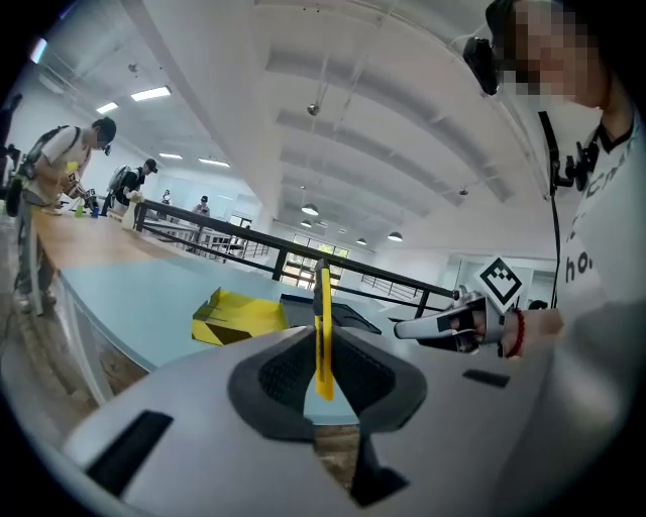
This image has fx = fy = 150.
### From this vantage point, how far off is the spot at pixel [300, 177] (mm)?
Roughly 5486 mm

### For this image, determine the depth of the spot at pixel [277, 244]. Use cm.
Roughly 114.4 cm

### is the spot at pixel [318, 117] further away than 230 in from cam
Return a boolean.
False

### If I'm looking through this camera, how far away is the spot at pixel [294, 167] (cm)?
Roughly 496.0 cm

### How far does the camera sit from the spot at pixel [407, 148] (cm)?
Roughly 296.1 cm

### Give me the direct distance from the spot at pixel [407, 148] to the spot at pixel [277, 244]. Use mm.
Roughly 3954 mm

